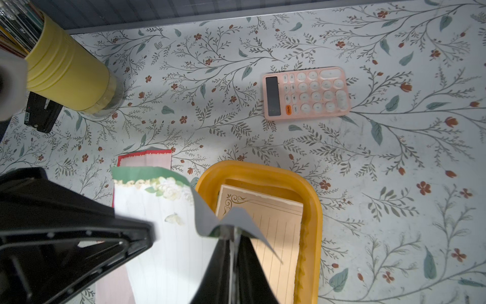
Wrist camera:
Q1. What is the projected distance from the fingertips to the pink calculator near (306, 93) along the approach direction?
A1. 24.9 centimetres

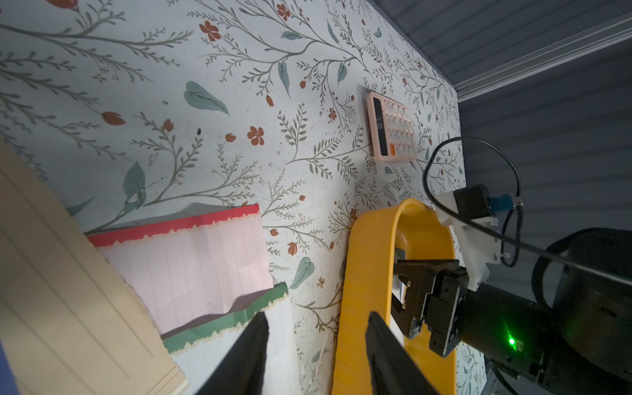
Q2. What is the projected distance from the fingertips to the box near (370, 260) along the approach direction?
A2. 10.2 centimetres

